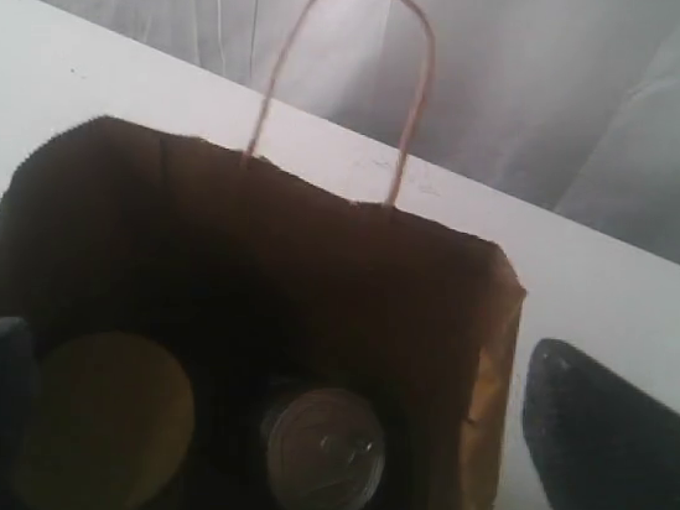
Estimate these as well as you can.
<question>How far should I advance the hand so its fingertips are level with the gold-lidded jar at (109, 423)? Answer in a sentence.</question>
<answer>The forward distance from the fingertips along the approach axis to the gold-lidded jar at (109, 423) is 129 mm.</answer>
<question>To center the gripper on the gold-lidded jar at (109, 423), go left or right? Answer in a sentence.</question>
<answer>With the gripper as reference, the gold-lidded jar at (109, 423) sits to the left.</answer>
